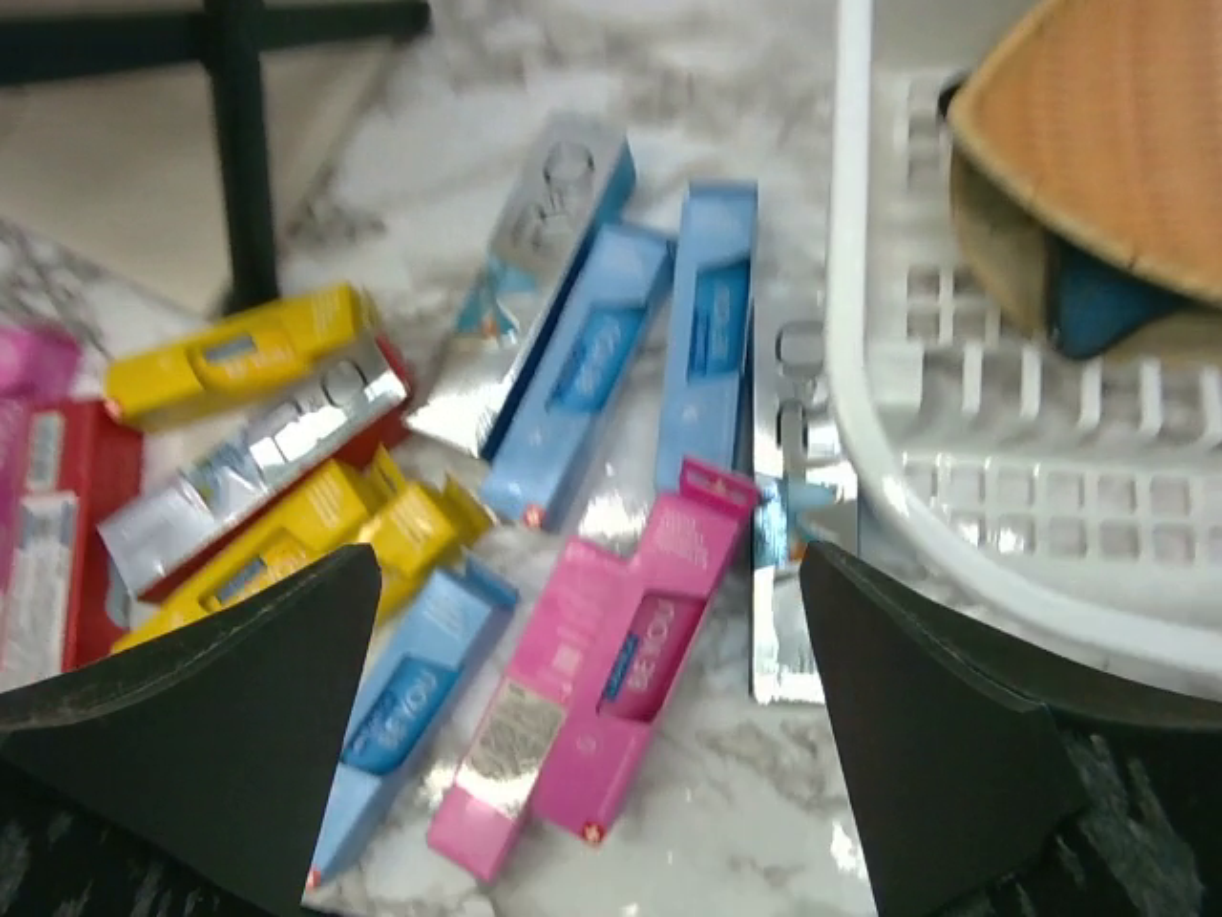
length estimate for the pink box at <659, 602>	173 mm
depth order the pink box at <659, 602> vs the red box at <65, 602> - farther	The red box
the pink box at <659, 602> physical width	40 mm
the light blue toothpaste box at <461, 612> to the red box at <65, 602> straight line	225 mm
